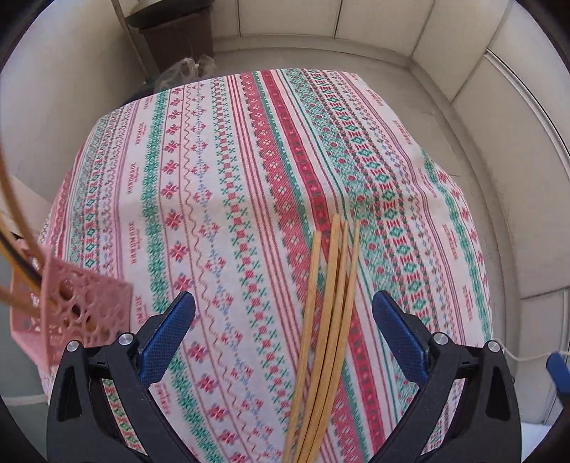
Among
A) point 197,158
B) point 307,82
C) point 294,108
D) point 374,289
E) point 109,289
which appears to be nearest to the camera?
point 109,289

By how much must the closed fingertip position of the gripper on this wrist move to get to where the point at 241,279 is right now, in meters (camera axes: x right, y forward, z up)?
(-0.034, 0.037, -0.001)

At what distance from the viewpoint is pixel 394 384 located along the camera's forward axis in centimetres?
14.0

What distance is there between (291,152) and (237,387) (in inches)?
8.29

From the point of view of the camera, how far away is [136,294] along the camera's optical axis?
0.515 feet

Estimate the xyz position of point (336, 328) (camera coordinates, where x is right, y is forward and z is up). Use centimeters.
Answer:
(3.9, 15.3, -7.3)

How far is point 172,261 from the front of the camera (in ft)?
0.553

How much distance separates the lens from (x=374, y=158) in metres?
0.203

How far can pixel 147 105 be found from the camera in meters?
0.225

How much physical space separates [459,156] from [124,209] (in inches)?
36.71

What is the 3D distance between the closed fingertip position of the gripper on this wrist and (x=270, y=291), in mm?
38

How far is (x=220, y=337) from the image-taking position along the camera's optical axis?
151 mm

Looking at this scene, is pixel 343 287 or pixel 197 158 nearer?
pixel 343 287

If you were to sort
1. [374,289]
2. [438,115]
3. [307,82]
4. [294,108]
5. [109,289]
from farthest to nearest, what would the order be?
[438,115] → [307,82] → [294,108] → [374,289] → [109,289]

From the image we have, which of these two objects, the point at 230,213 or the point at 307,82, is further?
the point at 307,82

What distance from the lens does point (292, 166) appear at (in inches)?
7.59

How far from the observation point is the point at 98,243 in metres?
0.169

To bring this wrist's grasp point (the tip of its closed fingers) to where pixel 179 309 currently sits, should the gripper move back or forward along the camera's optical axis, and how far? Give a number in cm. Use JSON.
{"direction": "back", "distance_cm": 3.9}

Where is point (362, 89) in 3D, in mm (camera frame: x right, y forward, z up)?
(108, 248, 202)

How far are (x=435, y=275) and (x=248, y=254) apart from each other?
17.5 centimetres

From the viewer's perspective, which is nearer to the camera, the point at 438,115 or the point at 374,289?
the point at 374,289

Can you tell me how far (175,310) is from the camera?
89 millimetres

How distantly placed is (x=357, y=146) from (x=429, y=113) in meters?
0.782

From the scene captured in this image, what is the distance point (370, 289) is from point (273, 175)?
0.128m

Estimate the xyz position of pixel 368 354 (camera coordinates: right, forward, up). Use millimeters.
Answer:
(68, 150, -100)

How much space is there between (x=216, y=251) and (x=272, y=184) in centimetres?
7.4

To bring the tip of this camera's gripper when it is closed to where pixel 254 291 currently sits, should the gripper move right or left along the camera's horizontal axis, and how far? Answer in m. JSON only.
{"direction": "left", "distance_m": 0.024}
